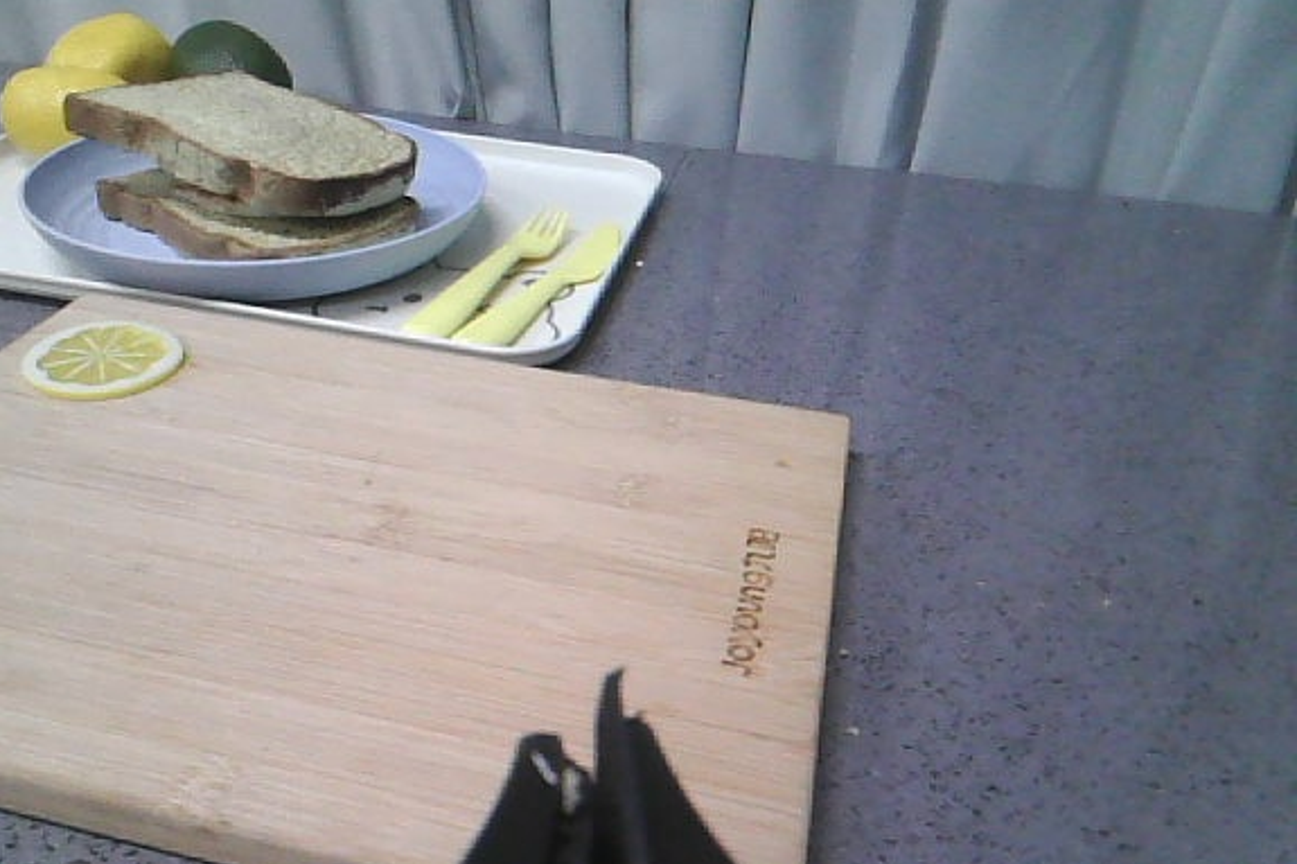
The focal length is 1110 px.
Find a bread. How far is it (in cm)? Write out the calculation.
Position in the image: (283, 152)
Opposite edges: (88, 90), (400, 197)
Apparent span = sqrt((400 - 88)^2 + (197 - 90)^2) = 330 px
True span: about 15.6 cm
Distance from the camera = focal length * true span / apparent span = 1110 * 15.6 / 330 = 52.5 cm
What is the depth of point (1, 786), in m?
0.278
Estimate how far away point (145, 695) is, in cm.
29.7
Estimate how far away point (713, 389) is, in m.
0.480
